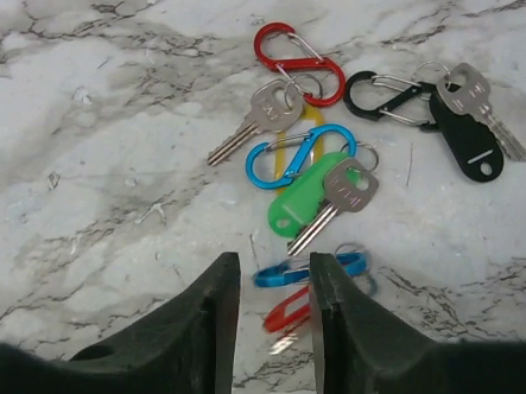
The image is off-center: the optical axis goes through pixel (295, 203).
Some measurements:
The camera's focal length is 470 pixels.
<question>so where's the blue clip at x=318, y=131 relative to the camera? x, y, z please, in m, axes x right, y down, z forward.</question>
<answer>(0.011, -0.034, 0.215)</answer>
